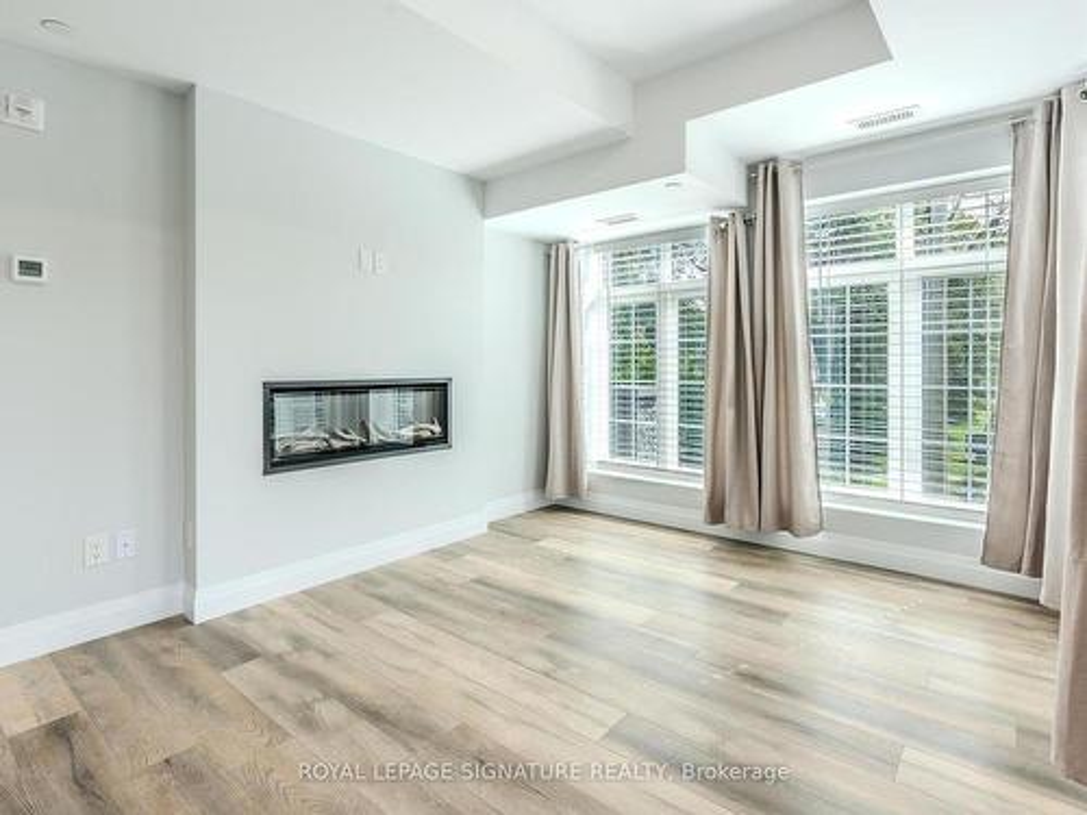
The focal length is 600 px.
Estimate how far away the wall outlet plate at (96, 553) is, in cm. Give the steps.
Edge pixels: (95, 534), (95, 567)
Physical span ≈ 13.9 cm
Span in the image = 567 - 534 = 33 px
Distance from the camera = focal length × physical span / span in the image = 600 × 13.9 / 33 = 252.7 cm
